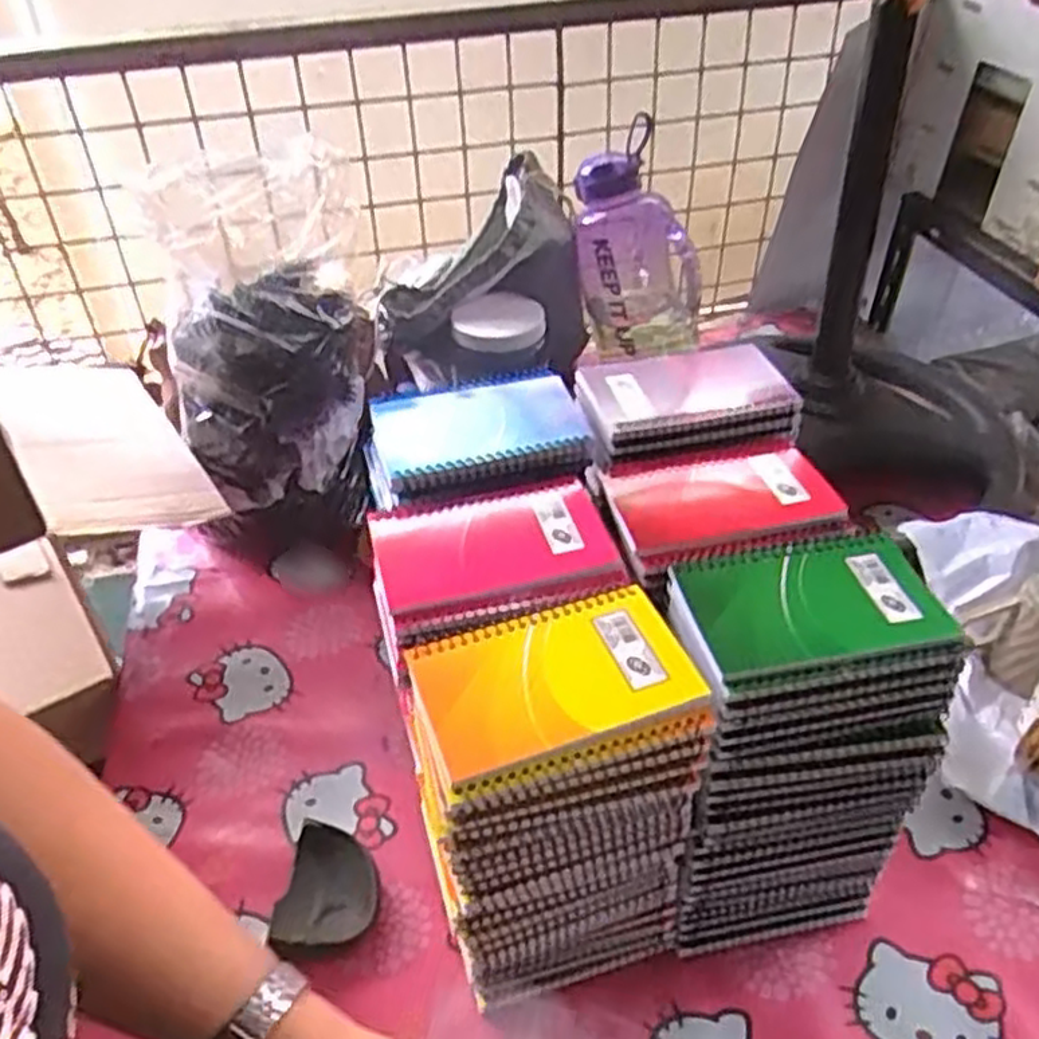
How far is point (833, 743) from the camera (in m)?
0.49
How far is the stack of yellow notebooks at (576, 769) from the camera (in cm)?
51.4
